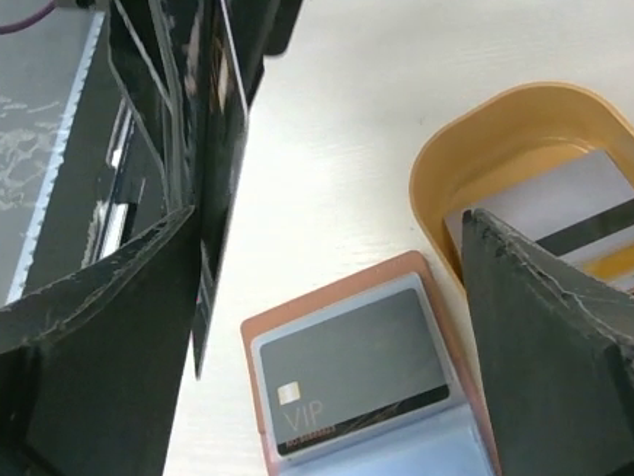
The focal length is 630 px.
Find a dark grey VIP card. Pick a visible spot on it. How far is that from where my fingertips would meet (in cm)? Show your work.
Where the fingertips would meet: pixel (328, 220), depth: about 15.0 cm
Dark grey VIP card: pixel (354, 373), depth: about 29.4 cm
Forward = object depth - fingertip depth = 29.4 - 15.0 = 14.4 cm
Right of the fingertips: about 1.0 cm
Down from the fingertips: about 8.8 cm
Straight-line distance = sqrt(forward^2 + right^2 + down^2) = sqrt(14.4^2 + 1.0^2 + 8.8^2) = 16.9 cm
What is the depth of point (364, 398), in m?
0.287
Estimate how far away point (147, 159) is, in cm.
42.3
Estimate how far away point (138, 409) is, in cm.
10.2
